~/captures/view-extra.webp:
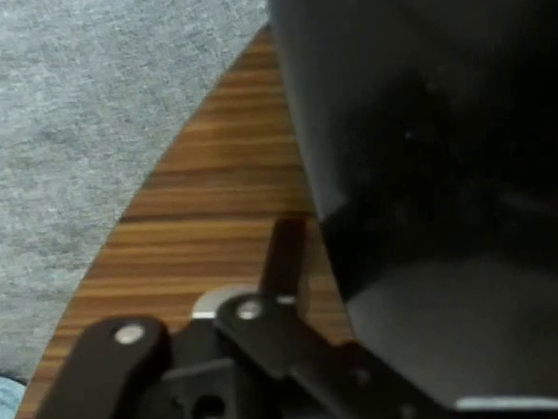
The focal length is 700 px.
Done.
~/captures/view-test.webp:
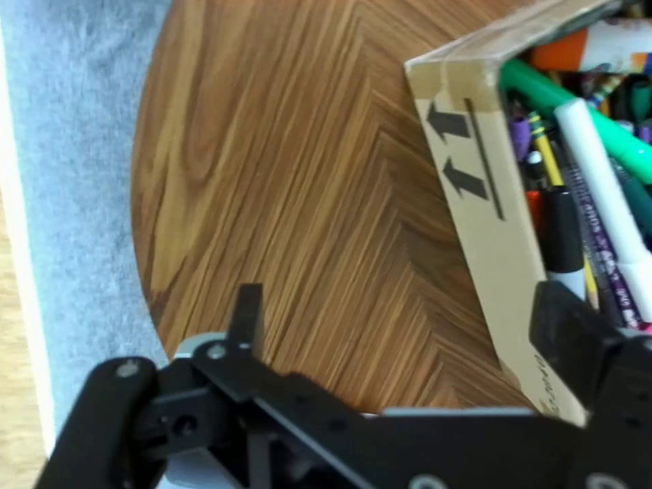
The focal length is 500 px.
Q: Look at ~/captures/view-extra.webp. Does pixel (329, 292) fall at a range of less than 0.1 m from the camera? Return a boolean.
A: false
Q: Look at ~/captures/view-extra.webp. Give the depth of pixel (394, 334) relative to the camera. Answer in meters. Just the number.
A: 0.146
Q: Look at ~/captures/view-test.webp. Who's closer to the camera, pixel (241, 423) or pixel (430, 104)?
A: pixel (241, 423)
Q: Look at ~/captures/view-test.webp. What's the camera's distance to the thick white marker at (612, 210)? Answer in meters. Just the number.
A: 0.283
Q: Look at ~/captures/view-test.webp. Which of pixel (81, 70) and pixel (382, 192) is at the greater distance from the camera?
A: pixel (81, 70)
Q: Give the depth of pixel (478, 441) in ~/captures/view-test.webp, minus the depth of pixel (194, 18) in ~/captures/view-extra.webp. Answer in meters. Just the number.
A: -0.524
